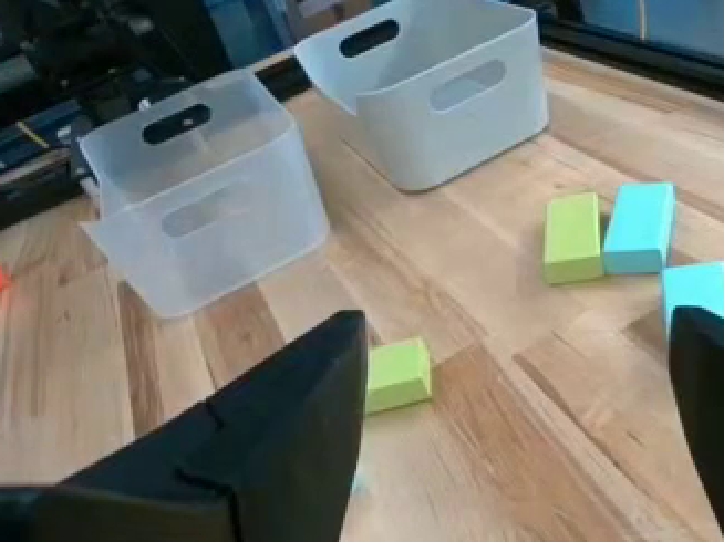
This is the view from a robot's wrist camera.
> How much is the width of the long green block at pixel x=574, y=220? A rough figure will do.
3 centimeters.
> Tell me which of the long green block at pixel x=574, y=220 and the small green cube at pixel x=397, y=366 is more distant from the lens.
The long green block.
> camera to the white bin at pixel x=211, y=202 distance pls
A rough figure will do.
43 centimeters.
